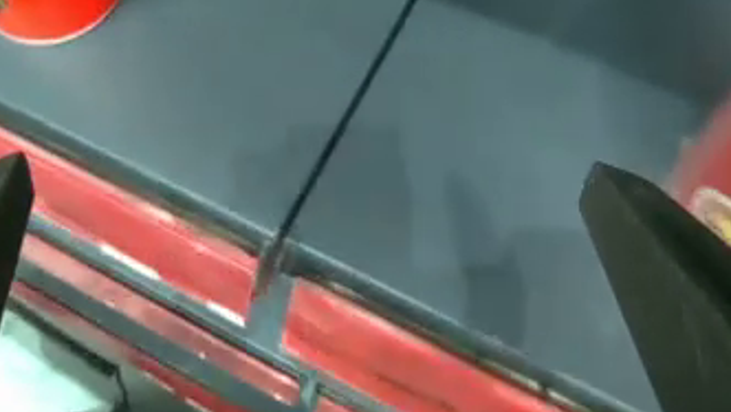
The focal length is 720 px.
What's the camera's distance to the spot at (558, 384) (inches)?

10.1 inches

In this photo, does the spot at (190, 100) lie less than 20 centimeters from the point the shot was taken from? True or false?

false

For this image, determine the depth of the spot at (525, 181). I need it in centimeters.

27.9 centimeters

